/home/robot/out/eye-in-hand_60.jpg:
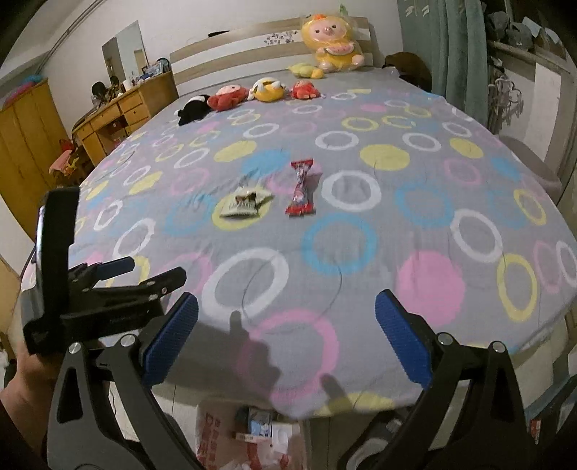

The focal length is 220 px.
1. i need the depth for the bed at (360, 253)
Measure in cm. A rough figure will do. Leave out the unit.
27
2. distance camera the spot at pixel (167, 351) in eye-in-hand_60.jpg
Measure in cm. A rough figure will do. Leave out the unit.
7
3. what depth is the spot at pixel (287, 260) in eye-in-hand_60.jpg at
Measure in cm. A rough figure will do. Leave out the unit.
28
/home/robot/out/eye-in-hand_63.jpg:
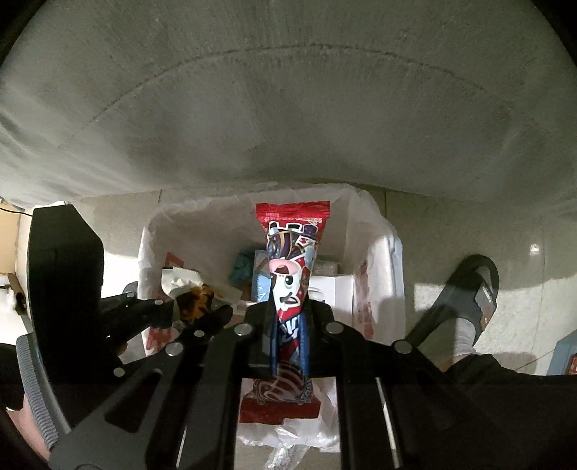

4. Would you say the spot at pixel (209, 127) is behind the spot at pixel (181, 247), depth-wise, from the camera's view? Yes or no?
no
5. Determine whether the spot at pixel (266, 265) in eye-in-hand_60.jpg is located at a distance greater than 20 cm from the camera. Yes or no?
yes
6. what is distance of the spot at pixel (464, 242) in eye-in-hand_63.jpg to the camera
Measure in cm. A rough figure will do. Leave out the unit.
33
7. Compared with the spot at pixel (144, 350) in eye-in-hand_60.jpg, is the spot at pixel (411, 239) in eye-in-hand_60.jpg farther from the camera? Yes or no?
yes
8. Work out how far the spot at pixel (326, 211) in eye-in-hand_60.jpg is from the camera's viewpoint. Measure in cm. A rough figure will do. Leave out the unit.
33
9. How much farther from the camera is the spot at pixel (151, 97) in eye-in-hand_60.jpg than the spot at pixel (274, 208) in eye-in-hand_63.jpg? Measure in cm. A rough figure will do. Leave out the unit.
126
